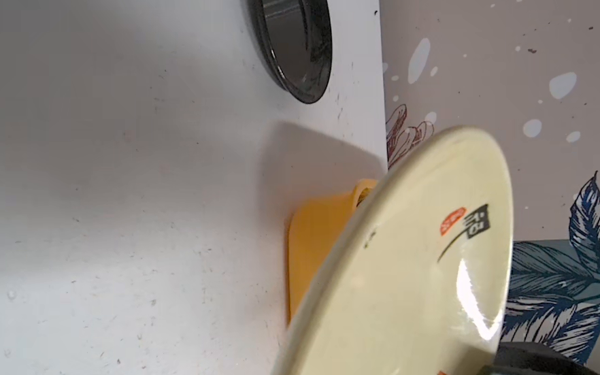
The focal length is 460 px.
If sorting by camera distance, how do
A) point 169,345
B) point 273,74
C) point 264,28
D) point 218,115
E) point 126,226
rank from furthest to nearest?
1. point 273,74
2. point 264,28
3. point 218,115
4. point 169,345
5. point 126,226

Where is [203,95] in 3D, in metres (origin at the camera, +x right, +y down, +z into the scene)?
(-0.073, -0.061, 0.341)

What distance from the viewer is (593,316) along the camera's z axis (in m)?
0.682

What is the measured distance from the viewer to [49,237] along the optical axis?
21.4 cm

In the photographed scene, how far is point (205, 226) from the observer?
326 mm

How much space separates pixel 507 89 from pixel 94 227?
0.669m

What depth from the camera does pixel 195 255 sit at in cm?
31.4

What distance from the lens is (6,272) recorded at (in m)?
0.192

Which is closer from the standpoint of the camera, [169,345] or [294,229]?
[169,345]

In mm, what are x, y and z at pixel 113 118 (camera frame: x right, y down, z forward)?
(-109, -37, 262)

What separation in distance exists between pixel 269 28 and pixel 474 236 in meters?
0.313

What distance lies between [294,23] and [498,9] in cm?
41.5

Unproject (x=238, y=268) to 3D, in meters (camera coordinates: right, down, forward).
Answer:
(-0.051, 0.061, 0.358)

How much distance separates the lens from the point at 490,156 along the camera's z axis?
0.151m

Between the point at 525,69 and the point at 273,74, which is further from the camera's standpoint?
the point at 525,69

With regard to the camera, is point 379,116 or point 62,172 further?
point 379,116

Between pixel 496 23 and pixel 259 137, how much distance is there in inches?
19.97

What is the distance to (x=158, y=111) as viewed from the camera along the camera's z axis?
0.975 ft

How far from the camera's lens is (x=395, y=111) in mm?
823

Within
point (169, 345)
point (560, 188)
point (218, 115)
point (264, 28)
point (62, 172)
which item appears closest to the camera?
point (62, 172)

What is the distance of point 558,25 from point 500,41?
7.1 cm

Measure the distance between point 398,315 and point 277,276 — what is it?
0.272 m

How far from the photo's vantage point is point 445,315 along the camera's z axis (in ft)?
0.574
